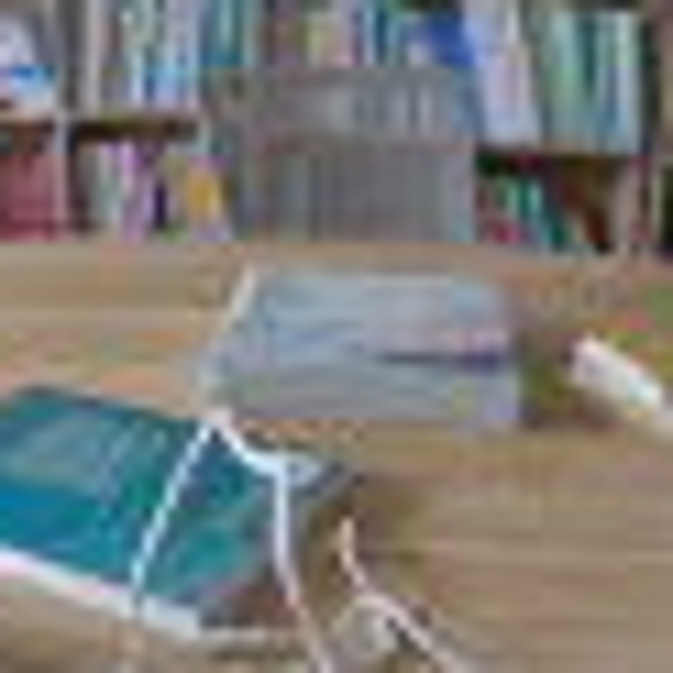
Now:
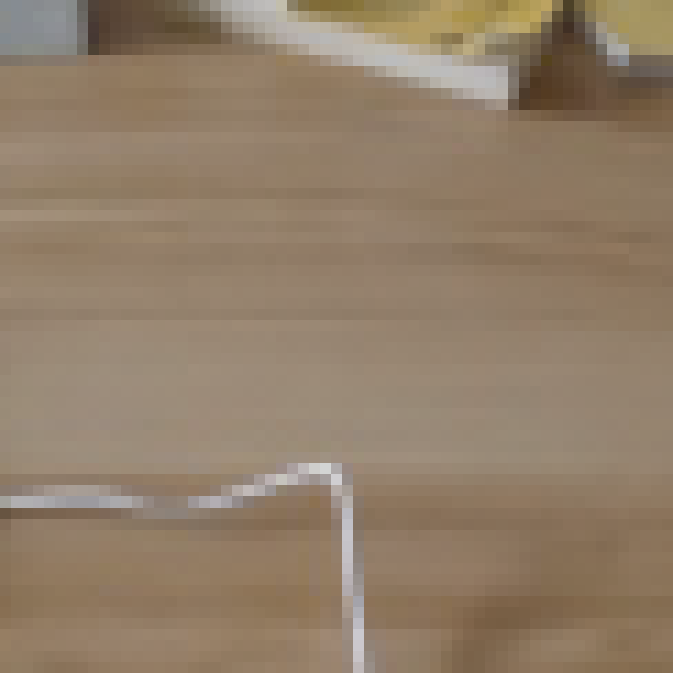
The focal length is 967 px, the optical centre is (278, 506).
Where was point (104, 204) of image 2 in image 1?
[601, 548]
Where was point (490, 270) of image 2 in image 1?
out of view
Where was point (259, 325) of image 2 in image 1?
out of view
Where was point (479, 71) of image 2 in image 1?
out of view
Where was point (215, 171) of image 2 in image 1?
[665, 528]
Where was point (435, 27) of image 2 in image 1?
out of view
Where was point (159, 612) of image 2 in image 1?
out of view
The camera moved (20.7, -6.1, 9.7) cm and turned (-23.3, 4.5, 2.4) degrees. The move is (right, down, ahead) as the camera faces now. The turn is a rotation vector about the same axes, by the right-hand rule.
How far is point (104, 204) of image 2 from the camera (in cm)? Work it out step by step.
Same point in image 1: (601, 548)
Lens distortion: too large to triangulate
Depth by eye ≈ 39.1 cm
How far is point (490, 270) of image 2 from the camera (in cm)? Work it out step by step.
Same point in image 1: out of view, so can't triangulate
Depth by eye ≈ 37.3 cm
